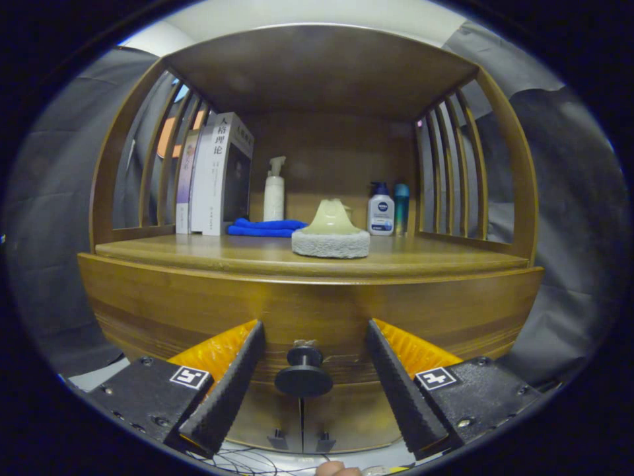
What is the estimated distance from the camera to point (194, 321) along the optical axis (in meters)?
0.132

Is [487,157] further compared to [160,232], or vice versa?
[487,157]

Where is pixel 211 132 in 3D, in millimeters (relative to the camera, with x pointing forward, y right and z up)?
(322, -202, 232)

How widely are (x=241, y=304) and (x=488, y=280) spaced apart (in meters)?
0.204

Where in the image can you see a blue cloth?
[265, 227]

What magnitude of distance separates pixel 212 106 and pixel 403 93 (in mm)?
465

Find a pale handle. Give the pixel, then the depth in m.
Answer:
(331, 227), 0.181 m

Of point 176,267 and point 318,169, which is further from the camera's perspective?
point 318,169

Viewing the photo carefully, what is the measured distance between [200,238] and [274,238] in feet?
0.373

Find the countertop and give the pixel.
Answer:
(261, 254)

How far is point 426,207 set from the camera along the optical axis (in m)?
0.465

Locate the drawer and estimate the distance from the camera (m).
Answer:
(314, 317), 0.135 m

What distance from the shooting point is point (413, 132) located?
470 millimetres

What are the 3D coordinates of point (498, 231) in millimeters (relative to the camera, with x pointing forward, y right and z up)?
(555, 658, 32)

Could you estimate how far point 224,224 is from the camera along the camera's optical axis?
354 millimetres

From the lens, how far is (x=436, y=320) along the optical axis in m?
0.138

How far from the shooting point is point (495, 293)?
140 millimetres

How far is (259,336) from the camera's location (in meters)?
0.121

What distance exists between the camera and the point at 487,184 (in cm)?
24.3

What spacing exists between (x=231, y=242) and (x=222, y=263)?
11.8 centimetres

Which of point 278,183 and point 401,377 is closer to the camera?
point 401,377
